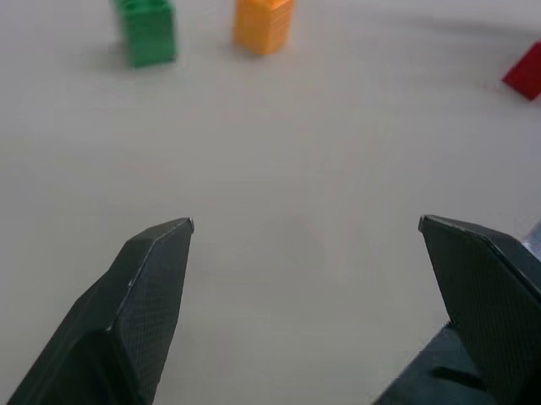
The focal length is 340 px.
**Question:** At what distance from the camera does pixel 440,265 appear (cm)? No need to be exact.
**Answer:** around 9 centimetres

**Question:** Please report the distance between the lens and pixel 407,366. I need it in cm. No need to be exact.
**Answer:** around 13 centimetres

**Question:** Need to know if pixel 438,247 is further from the camera than pixel 417,349. Answer yes or no.
**Answer:** no

